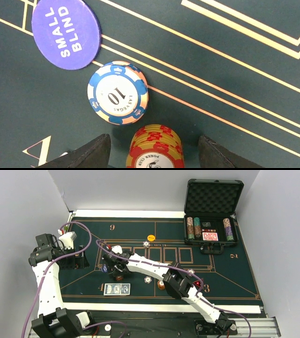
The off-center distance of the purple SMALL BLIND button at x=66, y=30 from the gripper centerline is 2 inches left.
